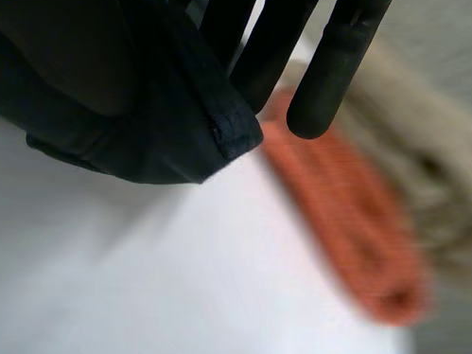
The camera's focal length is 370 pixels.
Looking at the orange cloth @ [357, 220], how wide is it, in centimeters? 5.9 centimeters wide.
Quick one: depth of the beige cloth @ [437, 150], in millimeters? About 230 millimeters from the camera.
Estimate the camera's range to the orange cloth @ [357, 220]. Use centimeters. The orange cloth @ [357, 220] sits about 26.6 centimeters away.
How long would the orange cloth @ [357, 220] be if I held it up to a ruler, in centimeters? Probably 19.7 centimeters.
